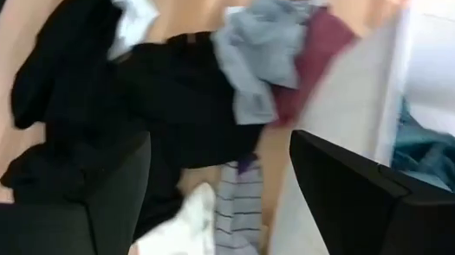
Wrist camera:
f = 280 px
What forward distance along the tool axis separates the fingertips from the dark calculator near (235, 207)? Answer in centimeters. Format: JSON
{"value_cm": null}
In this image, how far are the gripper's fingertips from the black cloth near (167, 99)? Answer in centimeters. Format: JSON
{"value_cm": 23.5}
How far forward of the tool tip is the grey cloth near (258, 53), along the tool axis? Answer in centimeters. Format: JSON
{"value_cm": 25.0}
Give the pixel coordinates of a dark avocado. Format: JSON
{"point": null}
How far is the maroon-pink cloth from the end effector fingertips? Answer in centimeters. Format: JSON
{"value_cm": 25.6}
